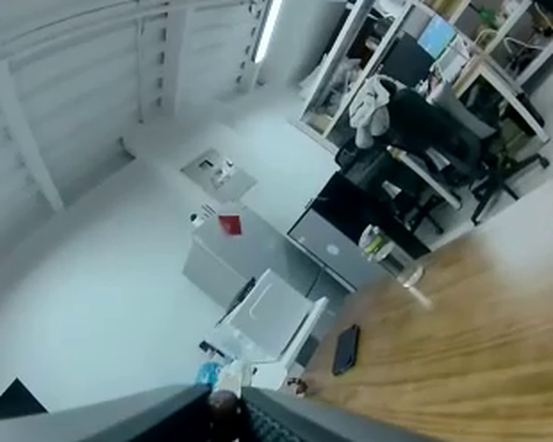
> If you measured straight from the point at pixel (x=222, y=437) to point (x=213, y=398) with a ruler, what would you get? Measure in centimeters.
1.7
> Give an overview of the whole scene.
A tilted view shows an indoor workspace with white walls and a wooden tabletop holding a dark phone-like object and a clear container. Behind it are grey and white boxy units against the wall, and at the upper right are desks, shelves and dark office chairs. Parts of the gripper are visible along the bottom edge.
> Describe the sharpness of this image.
Somewhat soft and blurry.
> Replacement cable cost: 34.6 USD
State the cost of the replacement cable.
The replacement cable costs 34.6 USD.
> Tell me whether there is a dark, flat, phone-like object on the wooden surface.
Yes, there is.
